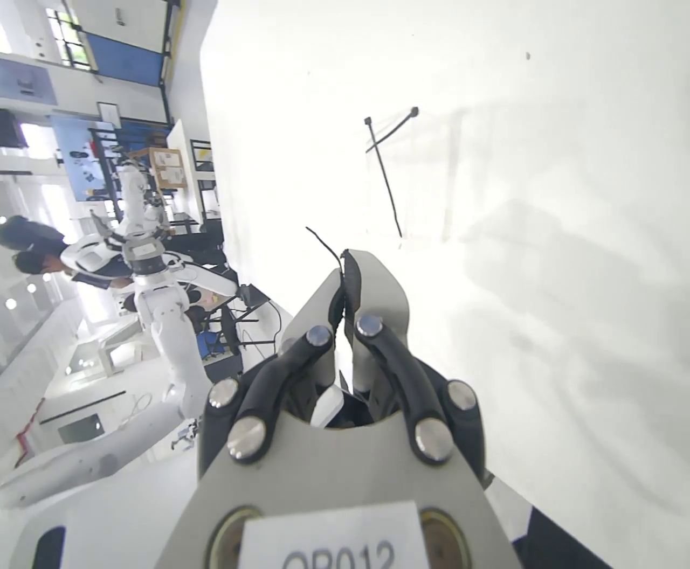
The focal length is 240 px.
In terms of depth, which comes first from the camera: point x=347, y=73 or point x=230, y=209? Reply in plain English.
In this photo, of point x=347, y=73 and point x=230, y=209, the one closer to the camera is point x=347, y=73.

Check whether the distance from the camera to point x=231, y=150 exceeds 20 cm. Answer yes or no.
Yes.

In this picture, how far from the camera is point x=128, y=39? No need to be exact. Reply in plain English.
From the viewpoint of this photo, point x=128, y=39 is 320 cm away.

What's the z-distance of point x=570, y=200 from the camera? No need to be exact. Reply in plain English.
In this image, the depth of point x=570, y=200 is roughly 13 cm.

